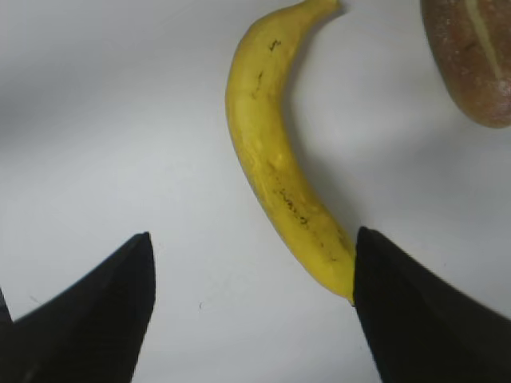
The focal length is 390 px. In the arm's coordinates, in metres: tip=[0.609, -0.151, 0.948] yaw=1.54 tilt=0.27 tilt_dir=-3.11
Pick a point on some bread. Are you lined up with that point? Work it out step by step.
Bread: pixel (471, 56)
Where the gripper would land: (253, 188)
Error right in the image ≈ 0.117 m
Error up in the image ≈ 0.076 m
Image right, in the arm's axes = (cos(yaw), sin(yaw)) = (cos(1.54), sin(1.54)) = (0.031, 1.000)
Image up, in the arm's axes = (-sin(yaw), cos(yaw)) = (-1.000, 0.031)
Move = error right × image right + error up × image up = 0.117 × (0.031, 1.000) + 0.076 × (-1.000, 0.031) = (-0.072, 0.119) m
Target = tip + move = (0.609, -0.151) + (-0.072, 0.119) = (0.537, -0.032) m
Distance to move = √((-0.072)² + 0.119²) = 0.139 m
Lined up (within 0.02 m)? 0.139 ≥ 0.02, so no
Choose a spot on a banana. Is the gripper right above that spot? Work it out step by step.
Banana: pixel (275, 159)
Where the gripper would land: (253, 188)
Error right in the image ≈ 0.013 m
Error up in the image ≈ 0.017 m
Image right, in the arm's axes = (cos(yaw), sin(yaw)) = (cos(1.54), sin(1.54)) = (0.031, 1.000)
Image up, in the arm's axes = (-sin(yaw), cos(yaw)) = (-1.000, 0.031)
Move = error right × image right + error up × image up = 0.013 × (0.031, 1.000) + 0.017 × (-1.000, 0.031) = (-0.017, 0.014) m
Target = tip + move = (0.609, -0.151) + (-0.017, 0.014) = (0.592, -0.137) m
Distance to move = √((-0.017)² + 0.014²) = 0.022 m
Lined up (within 0.02 m)? 0.022 ≥ 0.02, so no
